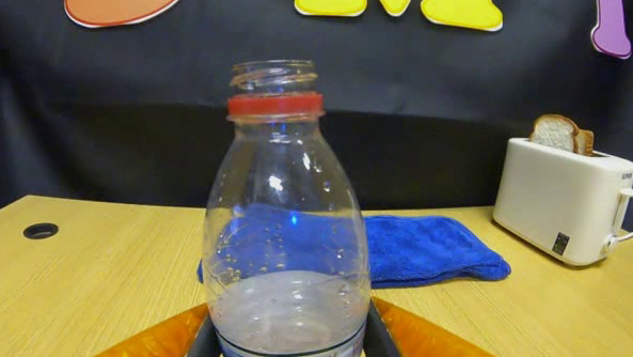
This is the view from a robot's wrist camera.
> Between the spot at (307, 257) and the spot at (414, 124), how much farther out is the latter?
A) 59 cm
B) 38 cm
B)
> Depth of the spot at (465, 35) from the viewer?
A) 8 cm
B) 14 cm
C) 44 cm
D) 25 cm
C)
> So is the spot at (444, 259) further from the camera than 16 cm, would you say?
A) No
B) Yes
B)
